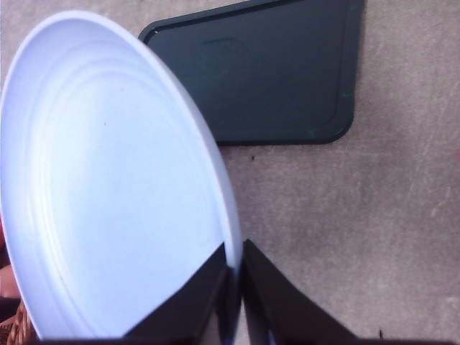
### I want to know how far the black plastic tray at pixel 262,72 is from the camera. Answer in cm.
31.1

